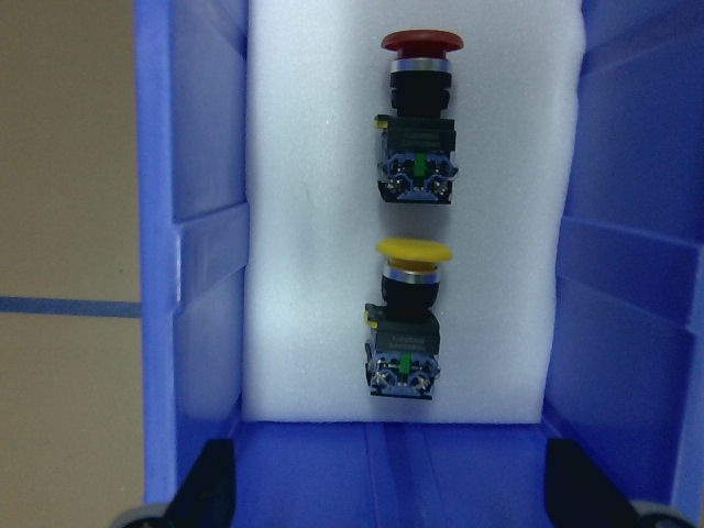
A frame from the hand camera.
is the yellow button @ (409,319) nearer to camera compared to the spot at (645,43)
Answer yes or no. No
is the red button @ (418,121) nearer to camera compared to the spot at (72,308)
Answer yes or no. Yes
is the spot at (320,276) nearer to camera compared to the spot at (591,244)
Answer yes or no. No
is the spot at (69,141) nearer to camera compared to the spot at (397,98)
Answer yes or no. No
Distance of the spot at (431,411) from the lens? 0.290 metres
